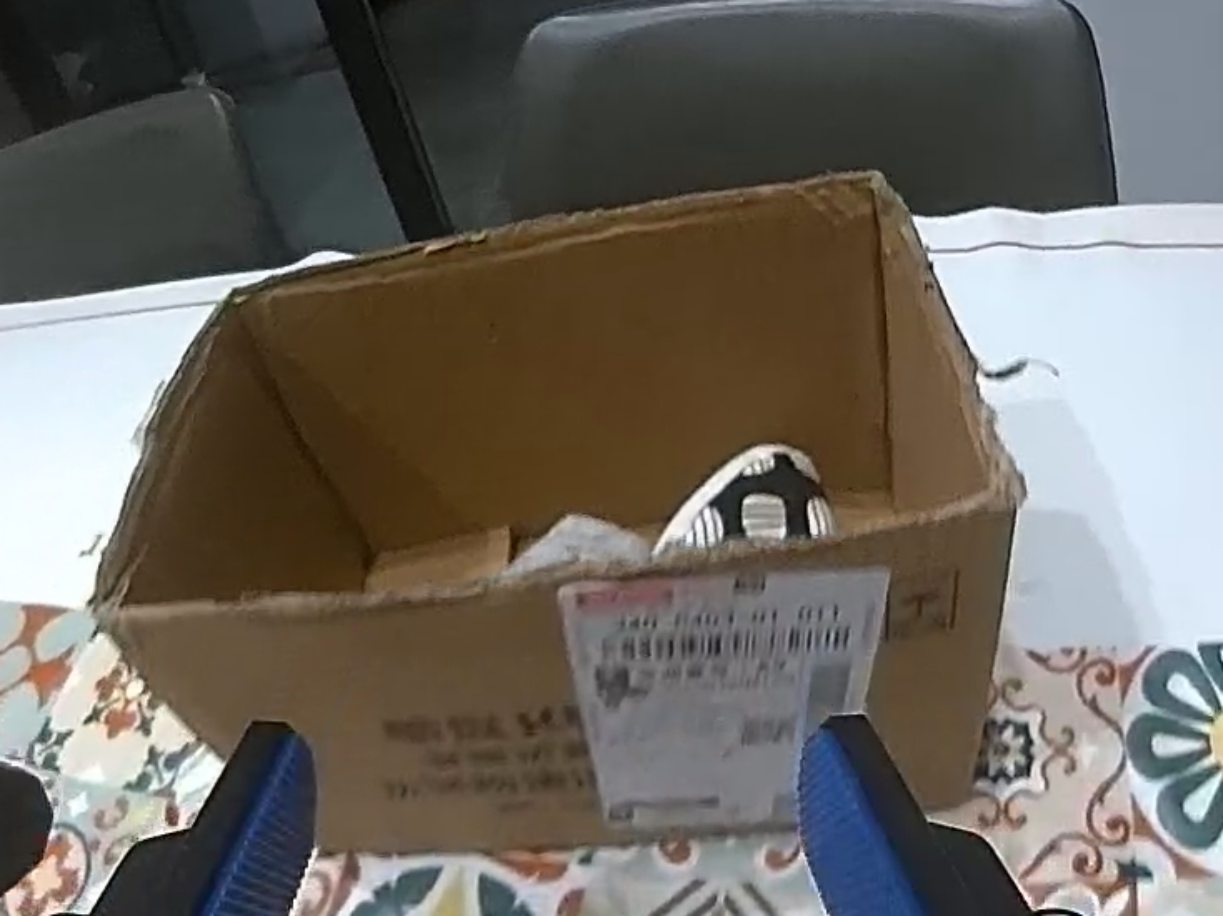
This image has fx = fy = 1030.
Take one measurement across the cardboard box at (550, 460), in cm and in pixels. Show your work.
Real span ≈ 20.0 cm
Edge pixels: (525, 224), (591, 842)
Span in the image = √((591 − 525)² + (842 − 224)²) = 622 px
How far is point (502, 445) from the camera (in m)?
0.39
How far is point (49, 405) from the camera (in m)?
0.64
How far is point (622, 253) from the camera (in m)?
0.33
